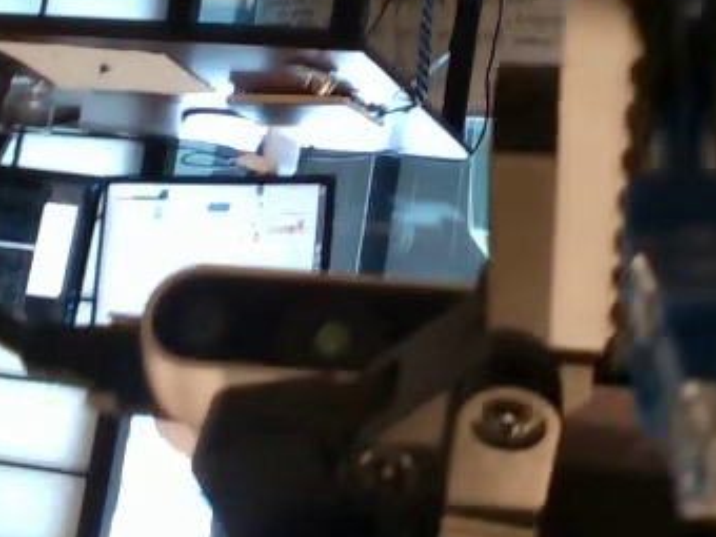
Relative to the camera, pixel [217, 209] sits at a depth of 217 cm.
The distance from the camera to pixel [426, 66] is 222 cm.
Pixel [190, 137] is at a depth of 226 cm.
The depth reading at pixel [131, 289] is 225 cm.
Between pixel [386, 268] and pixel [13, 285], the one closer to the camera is pixel [13, 285].
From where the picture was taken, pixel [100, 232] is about 230 cm away.
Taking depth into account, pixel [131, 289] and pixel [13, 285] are 24 cm apart.
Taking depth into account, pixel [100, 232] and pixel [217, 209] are 26 cm apart.
